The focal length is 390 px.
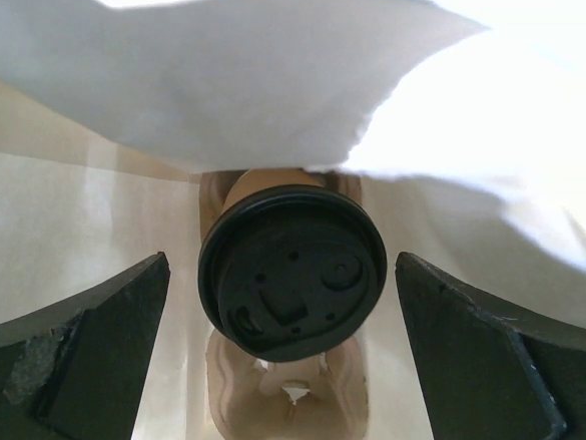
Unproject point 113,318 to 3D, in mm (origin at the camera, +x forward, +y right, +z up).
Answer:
(103, -48, -26)

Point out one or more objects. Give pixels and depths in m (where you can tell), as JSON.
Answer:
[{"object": "pulp cup carrier", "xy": [288, 406], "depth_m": 0.288}, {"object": "white sheet", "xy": [263, 76]}, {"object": "paper bag", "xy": [62, 225]}, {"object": "takeout coffee", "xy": [293, 271], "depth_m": 0.177}]

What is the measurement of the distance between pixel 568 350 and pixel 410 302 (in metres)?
0.073

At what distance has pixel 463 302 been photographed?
97 mm

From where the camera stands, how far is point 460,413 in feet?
0.320

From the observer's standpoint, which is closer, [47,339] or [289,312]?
[47,339]

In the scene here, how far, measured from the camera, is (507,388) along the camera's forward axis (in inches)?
3.03

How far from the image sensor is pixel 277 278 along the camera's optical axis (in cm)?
17.8

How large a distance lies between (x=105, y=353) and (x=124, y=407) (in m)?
0.023

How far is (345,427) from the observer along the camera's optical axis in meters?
0.275

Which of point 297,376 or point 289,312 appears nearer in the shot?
point 289,312

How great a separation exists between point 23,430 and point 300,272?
120 millimetres

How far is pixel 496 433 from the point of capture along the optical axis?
0.082 metres

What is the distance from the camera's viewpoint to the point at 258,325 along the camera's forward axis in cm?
18.7

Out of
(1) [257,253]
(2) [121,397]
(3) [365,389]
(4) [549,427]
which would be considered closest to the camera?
(4) [549,427]

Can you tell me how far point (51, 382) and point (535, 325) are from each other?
99mm

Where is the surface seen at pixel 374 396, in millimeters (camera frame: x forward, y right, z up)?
(284, 59, -128)

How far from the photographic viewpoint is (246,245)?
0.558ft
